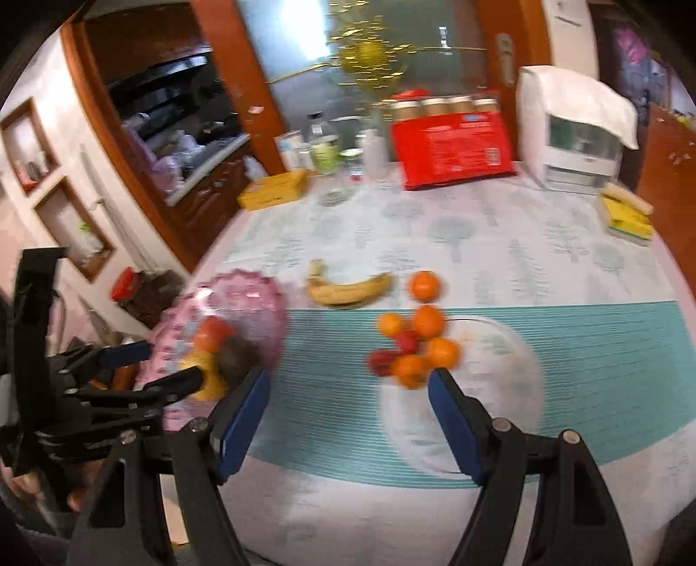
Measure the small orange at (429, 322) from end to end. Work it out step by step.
True size ≈ 4.2 cm
Edge pixels: (429, 304), (429, 339)
Size in pixels = 339 - 304 = 35 px
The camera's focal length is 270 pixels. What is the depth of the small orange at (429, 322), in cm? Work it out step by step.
Depth = focal length · true size / size in pixels = 270 · 4.2 / 35 = 32.4 cm
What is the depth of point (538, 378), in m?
0.251
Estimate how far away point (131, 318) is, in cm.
118.1
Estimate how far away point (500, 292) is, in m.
0.340
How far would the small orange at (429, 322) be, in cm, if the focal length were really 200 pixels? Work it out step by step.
Depth = focal length · true size / size in pixels = 200 · 4.2 / 35 = 24.0 cm
